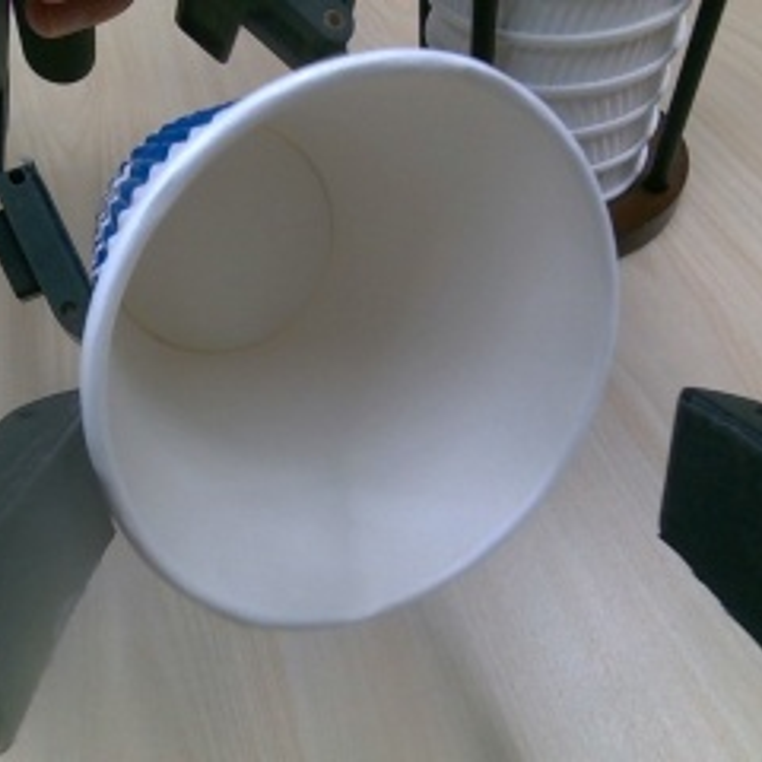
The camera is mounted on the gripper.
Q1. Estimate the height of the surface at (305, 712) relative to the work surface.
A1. Its height is 0.0 cm.

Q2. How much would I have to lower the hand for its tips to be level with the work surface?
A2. I'd estimate 8.5 cm.

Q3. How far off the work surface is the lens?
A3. The camera is at 18.1 cm.

